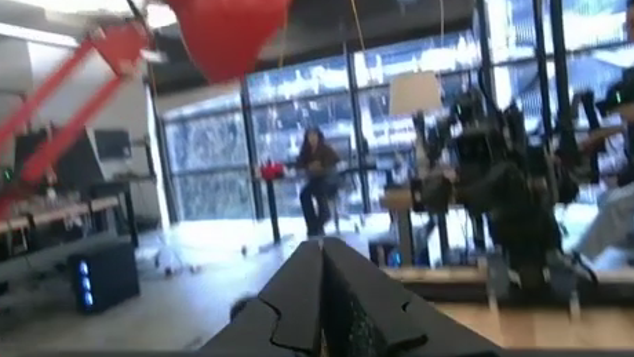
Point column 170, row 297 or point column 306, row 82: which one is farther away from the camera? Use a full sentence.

As for point column 170, row 297 and point column 306, row 82, the farther away is point column 306, row 82.

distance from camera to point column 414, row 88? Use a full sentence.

By my estimate, point column 414, row 88 is 7.2ft from the camera.

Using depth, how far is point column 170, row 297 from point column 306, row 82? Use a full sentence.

A string stretched from point column 170, row 297 to point column 306, row 82 would measure 7.9ft.

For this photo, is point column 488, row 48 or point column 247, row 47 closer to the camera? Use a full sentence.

Between point column 488, row 48 and point column 247, row 47, the one closer to the camera is point column 247, row 47.

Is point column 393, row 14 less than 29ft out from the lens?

Yep.

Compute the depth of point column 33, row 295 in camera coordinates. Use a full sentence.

In this image, the depth of point column 33, row 295 is roughly 11.7ft.

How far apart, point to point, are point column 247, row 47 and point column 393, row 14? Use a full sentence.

The estimated distance from point column 393, row 14 to point column 247, row 47 is 13.3ft.

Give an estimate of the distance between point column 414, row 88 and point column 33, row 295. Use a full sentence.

Point column 414, row 88 and point column 33, row 295 are 11.4ft apart.

